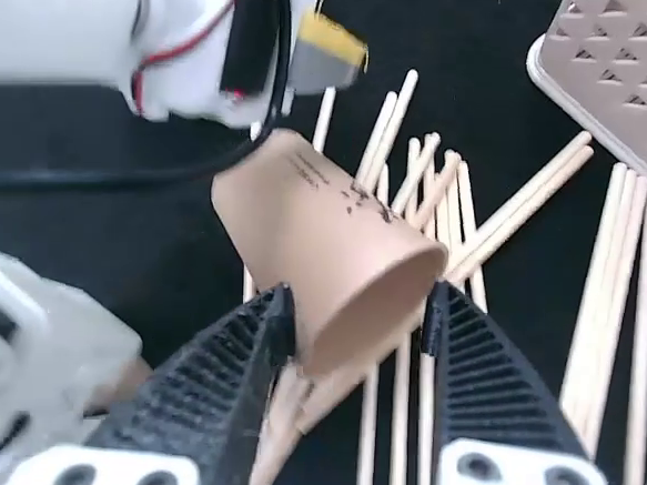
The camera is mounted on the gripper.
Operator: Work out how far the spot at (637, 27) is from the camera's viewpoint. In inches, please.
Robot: It's roughly 7.5 inches from the lens.
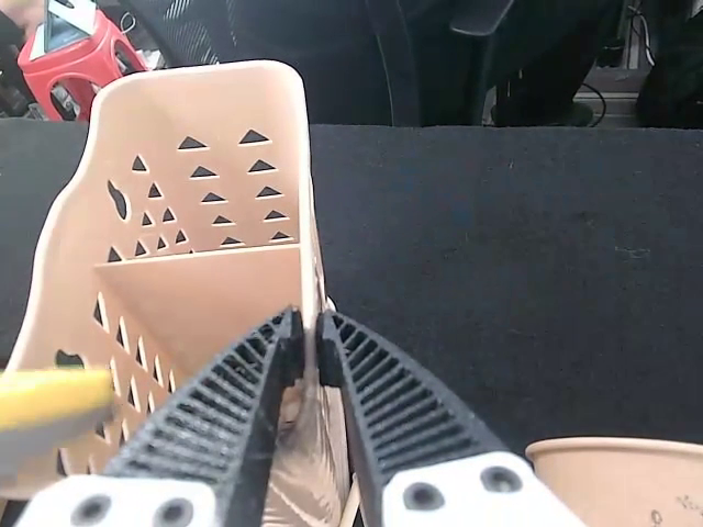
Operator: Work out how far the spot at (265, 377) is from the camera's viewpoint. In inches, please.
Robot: It's roughly 4.0 inches from the lens.
